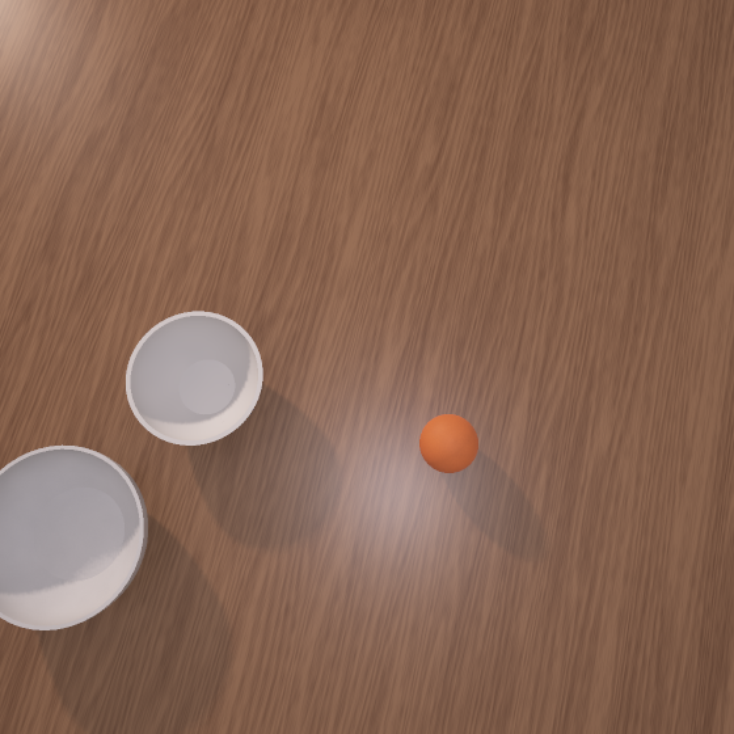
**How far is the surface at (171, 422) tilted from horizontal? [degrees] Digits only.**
54

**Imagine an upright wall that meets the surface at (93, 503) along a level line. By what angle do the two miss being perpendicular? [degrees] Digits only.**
0

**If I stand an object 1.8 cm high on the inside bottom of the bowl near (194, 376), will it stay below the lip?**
yes

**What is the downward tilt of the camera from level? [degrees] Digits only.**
77

